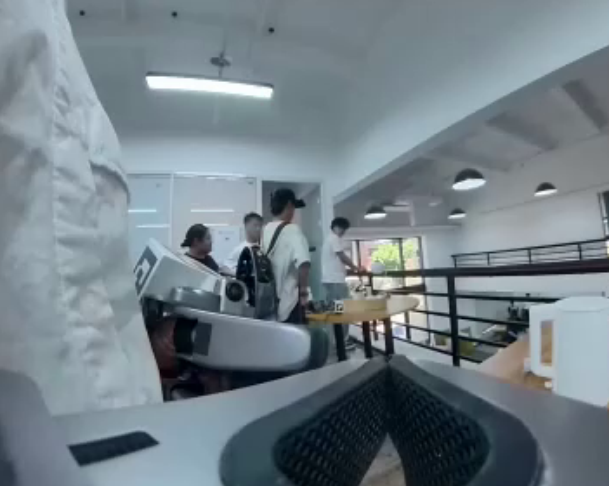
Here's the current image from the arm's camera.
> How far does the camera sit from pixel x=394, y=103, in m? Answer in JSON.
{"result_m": 2.45}
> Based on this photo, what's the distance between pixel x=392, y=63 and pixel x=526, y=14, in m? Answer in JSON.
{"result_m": 1.58}
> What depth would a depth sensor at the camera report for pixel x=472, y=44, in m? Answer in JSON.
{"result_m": 1.43}
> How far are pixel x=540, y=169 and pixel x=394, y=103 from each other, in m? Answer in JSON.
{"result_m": 5.35}
